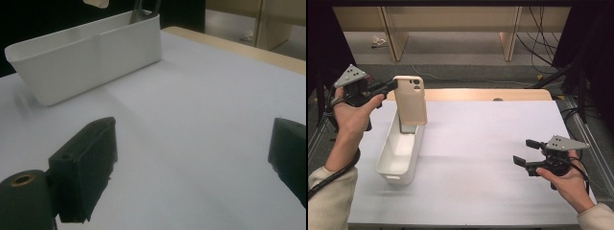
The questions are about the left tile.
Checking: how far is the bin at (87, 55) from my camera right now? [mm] Close to 362 mm.
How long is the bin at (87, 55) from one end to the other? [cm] close to 25.9 cm
